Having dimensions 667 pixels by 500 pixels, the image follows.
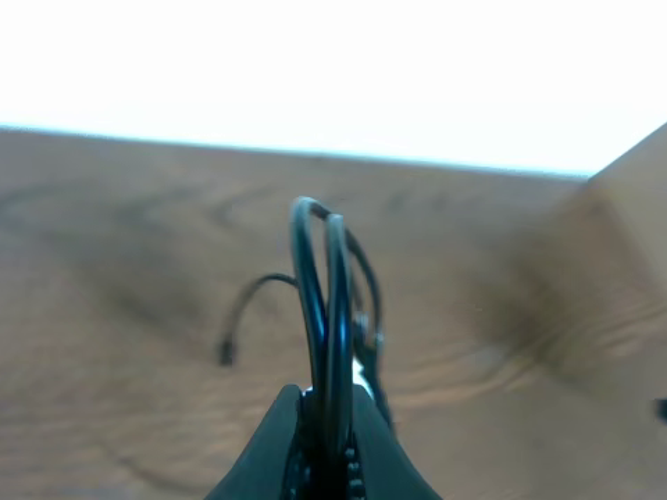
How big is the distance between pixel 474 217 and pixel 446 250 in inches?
4.17

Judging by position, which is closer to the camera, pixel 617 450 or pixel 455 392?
pixel 455 392

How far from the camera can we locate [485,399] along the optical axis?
0.52m

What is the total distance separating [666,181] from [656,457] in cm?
49.4

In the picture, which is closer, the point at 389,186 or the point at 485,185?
the point at 389,186

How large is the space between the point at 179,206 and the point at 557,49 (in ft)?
1.67

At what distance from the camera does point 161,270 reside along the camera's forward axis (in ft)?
1.40

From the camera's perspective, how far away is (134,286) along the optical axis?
40.6cm

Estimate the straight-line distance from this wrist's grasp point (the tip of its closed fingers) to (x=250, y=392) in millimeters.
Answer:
330

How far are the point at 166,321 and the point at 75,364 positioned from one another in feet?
0.26

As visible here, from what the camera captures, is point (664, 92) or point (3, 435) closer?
point (3, 435)

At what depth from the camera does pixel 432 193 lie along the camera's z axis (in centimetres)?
67.9

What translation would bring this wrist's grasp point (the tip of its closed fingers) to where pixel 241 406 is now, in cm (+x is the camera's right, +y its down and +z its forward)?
(-7.8, 10.3, 29.9)

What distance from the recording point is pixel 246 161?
21.53 inches

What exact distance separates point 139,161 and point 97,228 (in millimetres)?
97

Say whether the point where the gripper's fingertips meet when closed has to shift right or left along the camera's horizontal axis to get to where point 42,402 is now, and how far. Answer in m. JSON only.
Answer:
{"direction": "left", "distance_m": 0.215}

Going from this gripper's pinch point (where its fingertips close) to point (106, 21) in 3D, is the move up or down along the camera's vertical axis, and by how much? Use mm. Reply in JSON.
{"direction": "up", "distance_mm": 230}

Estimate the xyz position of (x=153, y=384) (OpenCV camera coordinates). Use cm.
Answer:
(-15.0, 11.2, 37.1)

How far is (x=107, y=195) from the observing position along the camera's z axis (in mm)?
442

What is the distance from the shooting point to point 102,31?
0.39 meters

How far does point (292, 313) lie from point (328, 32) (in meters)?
0.29

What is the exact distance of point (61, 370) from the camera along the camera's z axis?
347mm

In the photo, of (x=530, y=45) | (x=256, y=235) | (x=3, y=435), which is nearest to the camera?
(x=3, y=435)

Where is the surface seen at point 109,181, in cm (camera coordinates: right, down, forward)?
(-22.7, -7.0, 45.0)

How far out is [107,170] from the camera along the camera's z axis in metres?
0.46

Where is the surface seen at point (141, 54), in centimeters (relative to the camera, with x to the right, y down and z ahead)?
(-18.0, -18.2, 41.5)

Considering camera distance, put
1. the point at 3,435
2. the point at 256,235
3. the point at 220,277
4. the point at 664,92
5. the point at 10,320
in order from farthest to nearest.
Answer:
the point at 664,92 > the point at 256,235 > the point at 220,277 > the point at 10,320 > the point at 3,435
